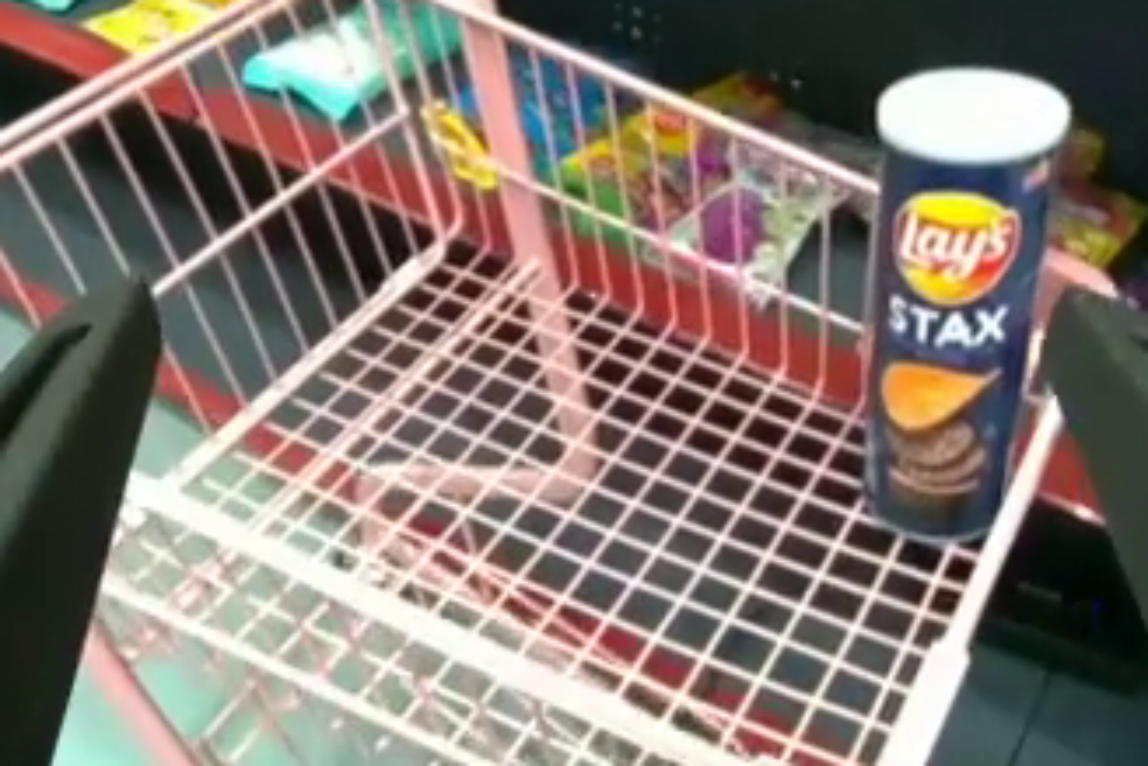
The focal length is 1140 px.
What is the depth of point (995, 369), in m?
0.460
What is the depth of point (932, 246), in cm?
43.2
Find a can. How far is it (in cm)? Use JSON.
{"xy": [971, 124], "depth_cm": 42.2}
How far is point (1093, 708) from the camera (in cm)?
101.4
